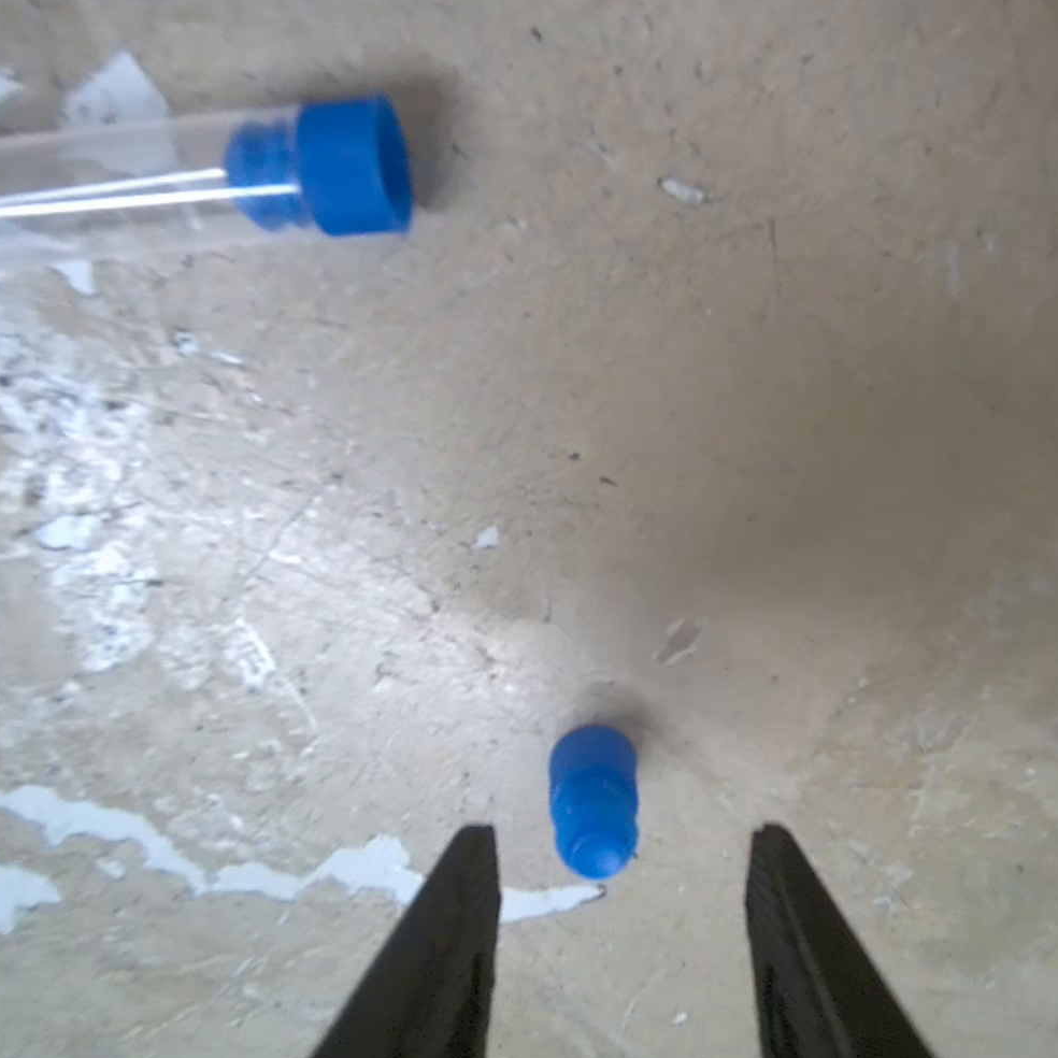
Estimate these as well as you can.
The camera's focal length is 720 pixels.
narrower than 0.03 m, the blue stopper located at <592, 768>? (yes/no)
Yes.
